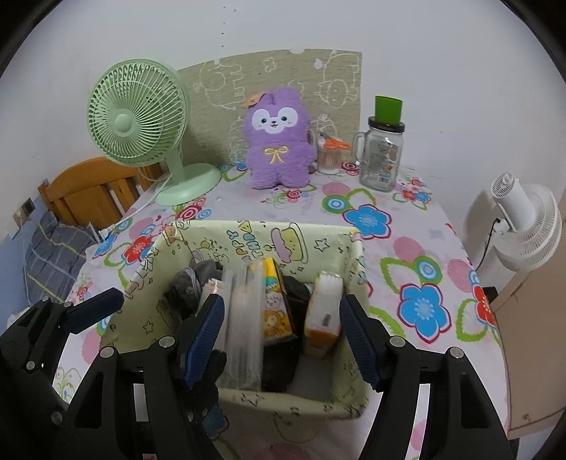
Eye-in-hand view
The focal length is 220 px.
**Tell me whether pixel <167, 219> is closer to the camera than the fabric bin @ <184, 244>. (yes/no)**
No.

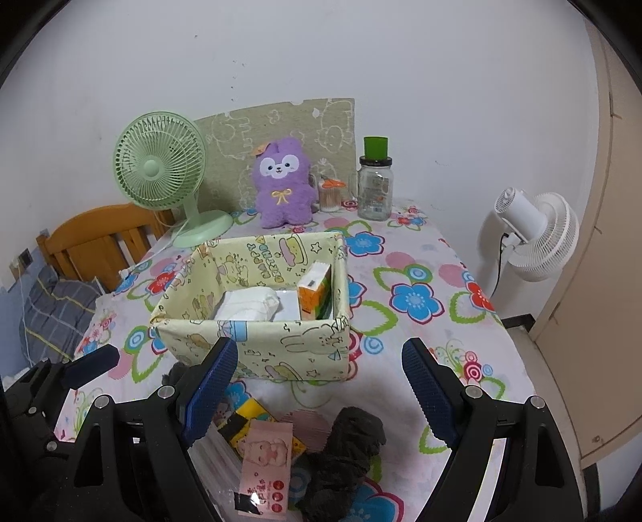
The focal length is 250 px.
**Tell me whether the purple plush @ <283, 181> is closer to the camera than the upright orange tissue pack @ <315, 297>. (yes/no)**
No.

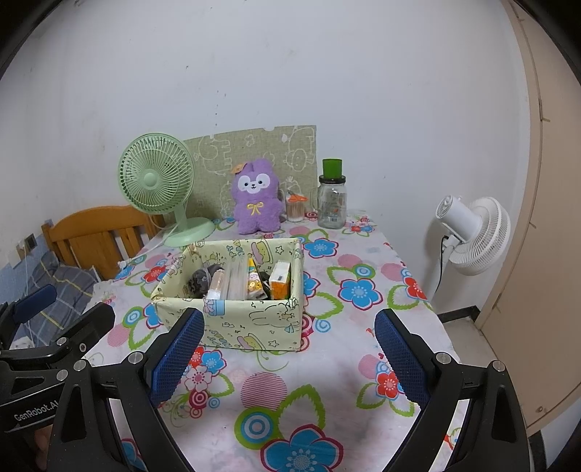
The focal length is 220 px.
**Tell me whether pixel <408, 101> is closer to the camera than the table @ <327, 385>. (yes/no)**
No.

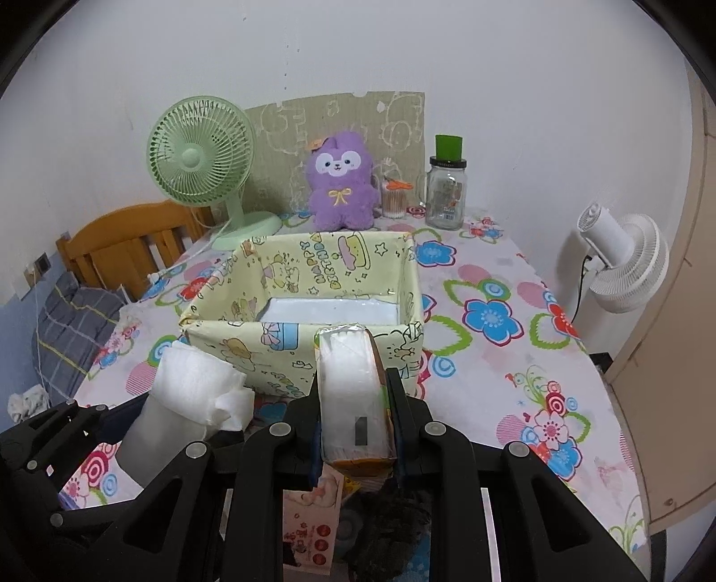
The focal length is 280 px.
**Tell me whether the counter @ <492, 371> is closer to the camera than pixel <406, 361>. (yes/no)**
No.

